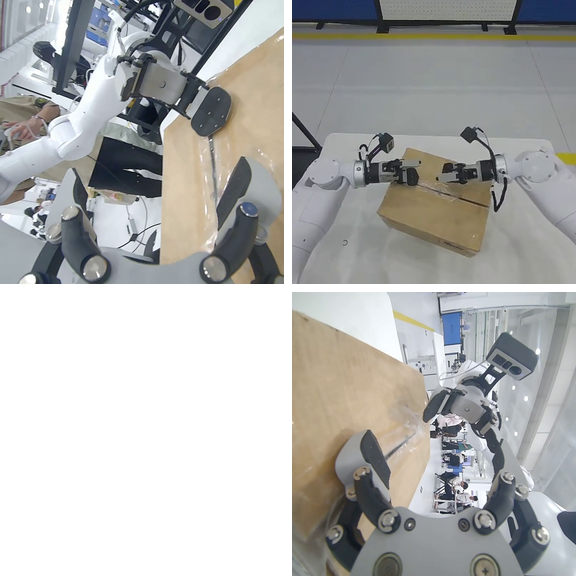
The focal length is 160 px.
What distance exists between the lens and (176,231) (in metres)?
0.212

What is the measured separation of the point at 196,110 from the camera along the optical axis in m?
0.214

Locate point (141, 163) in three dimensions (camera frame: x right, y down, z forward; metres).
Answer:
(0.000, 0.138, 0.974)

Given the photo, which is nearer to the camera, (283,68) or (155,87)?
(283,68)

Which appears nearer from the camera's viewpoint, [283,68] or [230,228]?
[230,228]

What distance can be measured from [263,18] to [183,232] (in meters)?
0.523

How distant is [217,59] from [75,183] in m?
0.554

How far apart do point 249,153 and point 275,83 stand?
74mm

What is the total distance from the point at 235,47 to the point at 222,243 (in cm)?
53.5

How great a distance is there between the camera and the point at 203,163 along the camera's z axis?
0.201 meters

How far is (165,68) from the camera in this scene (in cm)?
20.3

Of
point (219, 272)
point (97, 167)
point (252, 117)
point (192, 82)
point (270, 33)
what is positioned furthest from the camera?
point (97, 167)

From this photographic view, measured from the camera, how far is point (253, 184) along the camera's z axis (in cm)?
6.9

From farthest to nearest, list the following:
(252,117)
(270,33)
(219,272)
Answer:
(270,33) > (252,117) > (219,272)

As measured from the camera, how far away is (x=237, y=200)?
0.227 ft

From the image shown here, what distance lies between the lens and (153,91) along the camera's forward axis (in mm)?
216

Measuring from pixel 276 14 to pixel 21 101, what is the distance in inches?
41.17

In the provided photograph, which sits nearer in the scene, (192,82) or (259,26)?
(192,82)

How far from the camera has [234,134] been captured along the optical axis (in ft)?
0.551

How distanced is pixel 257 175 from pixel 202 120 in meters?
0.144

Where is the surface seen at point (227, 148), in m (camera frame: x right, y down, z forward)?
(0.098, 0.009, 0.173)

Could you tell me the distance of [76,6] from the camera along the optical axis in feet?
1.733

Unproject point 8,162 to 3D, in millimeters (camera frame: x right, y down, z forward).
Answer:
(-363, 58, 479)
